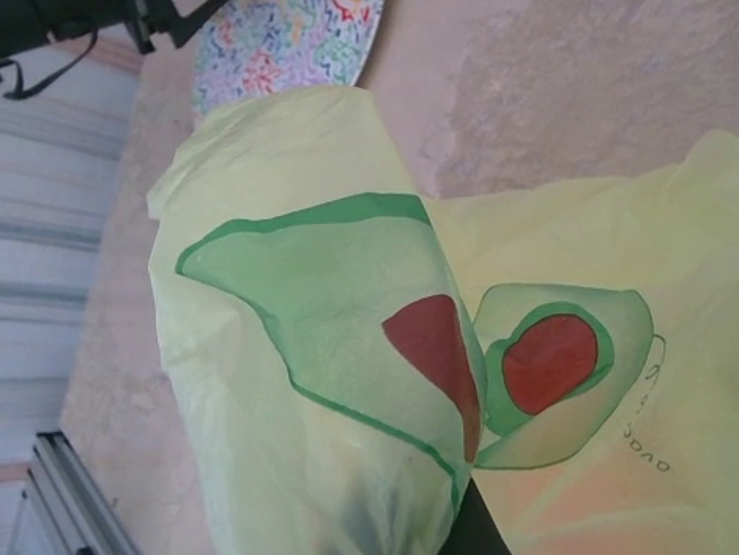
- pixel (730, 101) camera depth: 23.1 centimetres.
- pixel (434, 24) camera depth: 35.9 centimetres.
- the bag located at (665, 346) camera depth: 23.0 centimetres.
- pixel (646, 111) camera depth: 25.6 centimetres.
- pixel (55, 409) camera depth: 80.1 centimetres.
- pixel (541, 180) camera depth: 29.3 centimetres.
